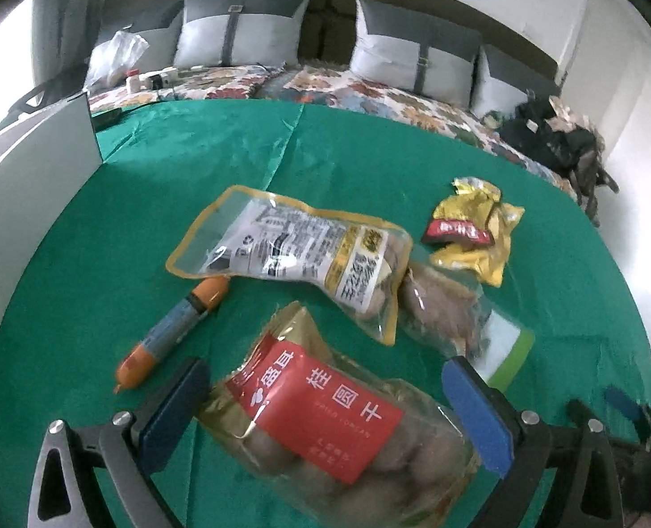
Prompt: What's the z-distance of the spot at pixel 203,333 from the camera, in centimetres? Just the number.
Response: 14.5

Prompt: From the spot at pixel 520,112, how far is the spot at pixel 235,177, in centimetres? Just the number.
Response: 129.3

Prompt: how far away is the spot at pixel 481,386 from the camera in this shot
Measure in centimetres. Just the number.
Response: 7.7

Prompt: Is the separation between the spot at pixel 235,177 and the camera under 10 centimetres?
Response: No.

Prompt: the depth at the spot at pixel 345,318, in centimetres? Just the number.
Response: 16.8

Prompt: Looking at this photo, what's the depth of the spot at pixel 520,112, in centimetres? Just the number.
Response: 85.8

